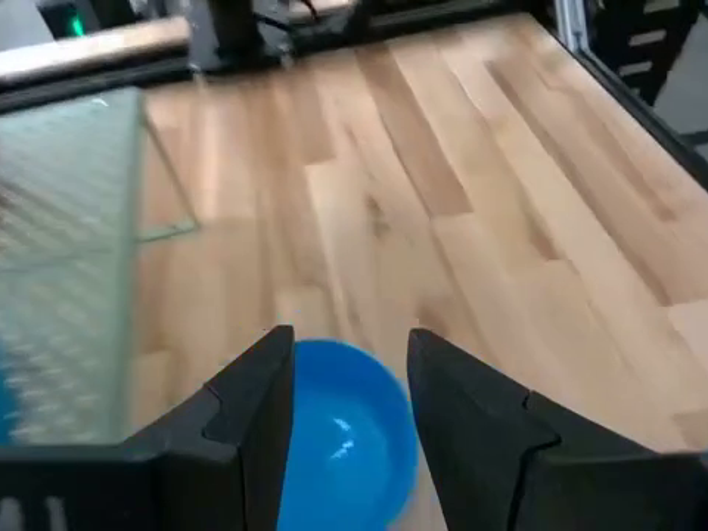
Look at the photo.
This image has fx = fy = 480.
[request] Camera-to-point at <521, 432> range? (Unit: mm) A rough figure will do. Number only.
[reply] 64
[request] Depth to the point at <359, 279>, please. (Unit: mm) A rough figure will do. Number only.
[reply] 359
[request] Depth of the point at <73, 174> from the viewer? (Unit: mm) A rough figure will do. Number only.
[reply] 245
[request] Tell me if the point at <90, 289> is beyond 300 mm from the camera.
[reply] No
[request] Please tell me whether the point at <618, 428> or the point at <438, 450> is farther from the camera.
[reply] point at <618, 428>
[request] In the actual world, the point at <359, 279> is how far from the point at <137, 421>? (Unit: mm) A rough figure will do. Number only.
[reply] 181
[request] What's the range from the camera to the point at <137, 421>? (Unit: mm) A rough figure will do. Number only.
[reply] 300
